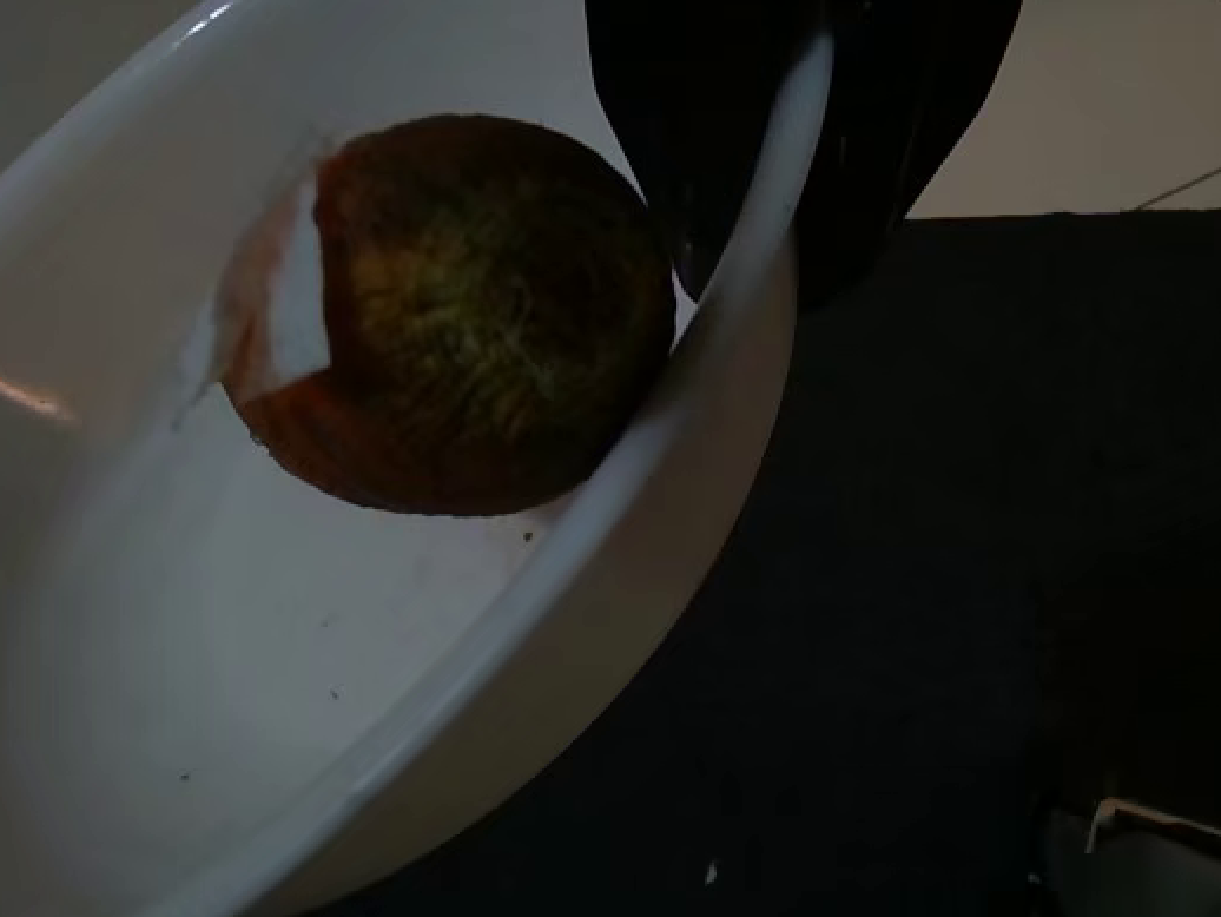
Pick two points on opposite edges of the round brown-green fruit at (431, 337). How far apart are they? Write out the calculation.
Actual size ≈ 3.6 cm
Endpoints: (328, 493), (566, 136)
Size in the image = sqrt((566 - 328)^2 + (493 - 136)^2) = 429 px
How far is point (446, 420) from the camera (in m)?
0.070
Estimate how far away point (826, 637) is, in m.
0.463
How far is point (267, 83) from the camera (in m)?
0.170
